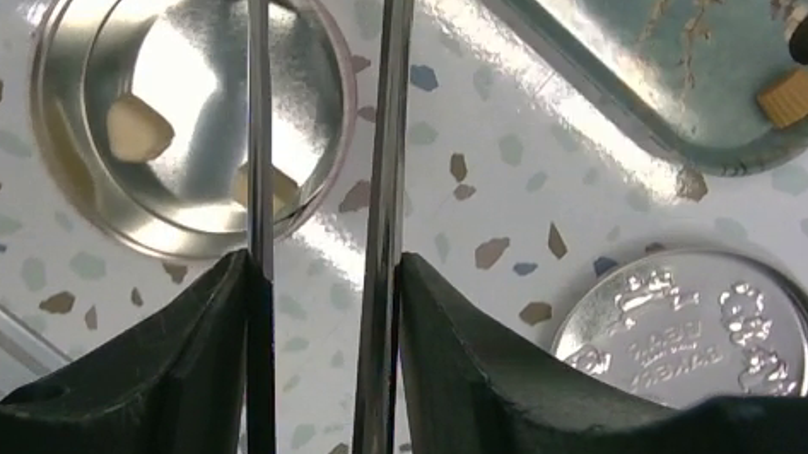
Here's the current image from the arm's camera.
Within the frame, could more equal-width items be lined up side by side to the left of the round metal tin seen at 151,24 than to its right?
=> no
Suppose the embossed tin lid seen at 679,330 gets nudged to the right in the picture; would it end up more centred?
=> no
